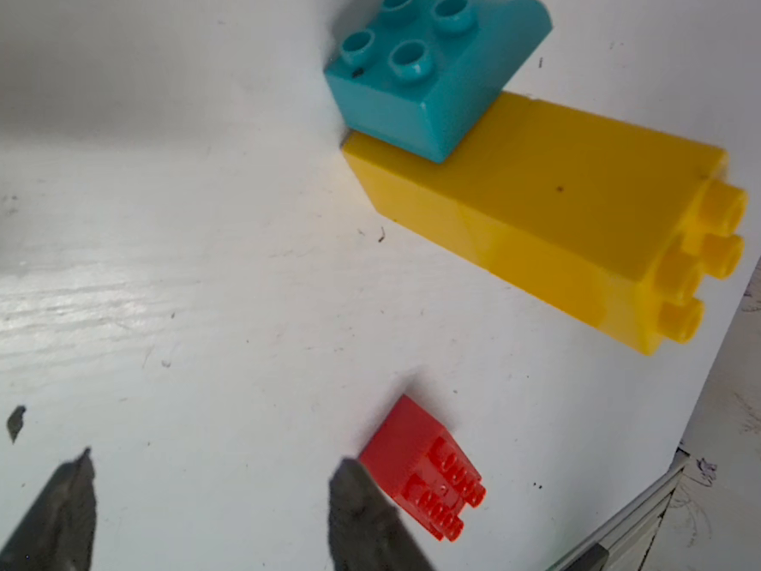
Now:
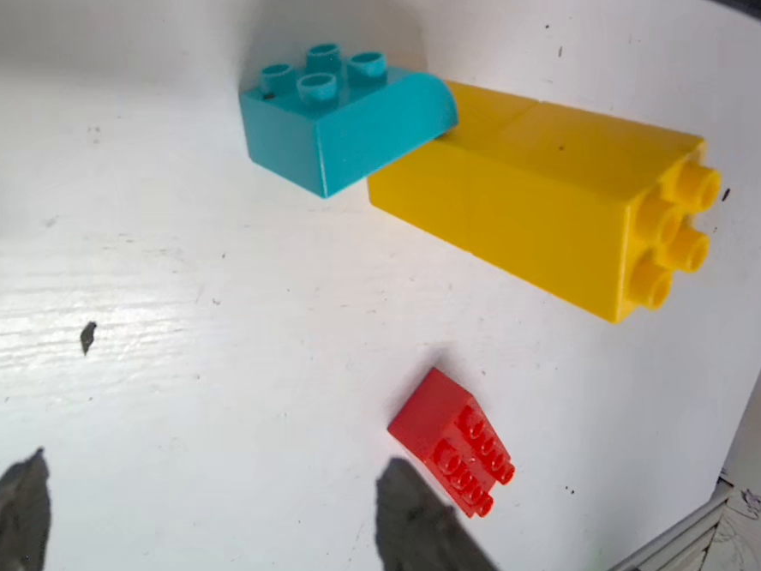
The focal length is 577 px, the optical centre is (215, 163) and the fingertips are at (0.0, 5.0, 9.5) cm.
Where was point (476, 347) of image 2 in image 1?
[447, 368]
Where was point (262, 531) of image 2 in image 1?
out of view
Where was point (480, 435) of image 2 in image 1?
[452, 466]
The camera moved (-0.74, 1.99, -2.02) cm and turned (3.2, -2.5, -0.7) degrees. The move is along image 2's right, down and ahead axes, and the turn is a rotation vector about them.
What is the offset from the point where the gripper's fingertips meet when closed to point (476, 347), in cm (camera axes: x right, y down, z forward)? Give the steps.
In image 1: (447, 368)
Lens distortion: small
Corrected for the turn = (447, 368) rotated by (-3.2, 2.5, 0.7) degrees = (480, 413)
Disparity in y = 413 − 347 = 66 px
Pixels from centre = 413 − 163 = 250 px
Depth = (focal length × move down − pixels from centre × move ahead) / disparity = (577 × 1.99 − 250 × (-2.02)) / 66 = (1148.23 − (-505)) / 66 = 1653.23 / 66 = 25.0 cm
Right of the camera ≈ 11.3 cm
Down from the camera ≈ 7.4 cm
Offset = (right, down, depth) − fingertips = (11.3, 7.4, 25.0) − (0.0, 5.0, 9.5) = (11.3, 2.4, 15.5) cm
Would the fingertips close on that exact spot? no
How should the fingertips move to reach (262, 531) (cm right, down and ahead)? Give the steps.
In image 1: out of view, so can't triangulate
Depth by eye ≈ 21.3 cm
Right of the camera ≈ 1.8 cm
Down from the camera ≈ 12.7 cm
Offset = (right, down, depth) − fingertips = (1.8, 12.7, 21.3) − (0.0, 5.0, 9.5) = (1.8, 7.7, 11.8) cm
Would the fingertips close on that exact spot? no
